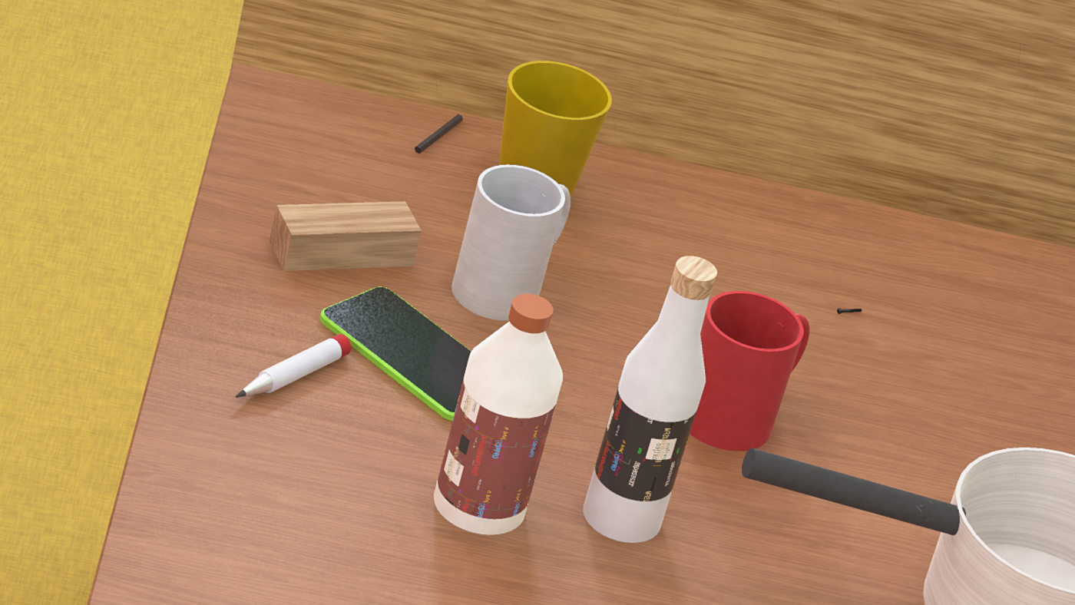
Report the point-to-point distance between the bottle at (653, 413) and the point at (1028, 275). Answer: 0.61 meters
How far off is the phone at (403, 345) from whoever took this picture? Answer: 2.65 meters
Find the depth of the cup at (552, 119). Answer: 2.79 meters
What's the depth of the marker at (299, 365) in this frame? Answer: 2.59 meters
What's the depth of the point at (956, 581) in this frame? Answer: 2.49 meters
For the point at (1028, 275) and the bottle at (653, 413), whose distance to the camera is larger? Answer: the point at (1028, 275)
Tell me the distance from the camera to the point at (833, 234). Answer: 2.94 meters
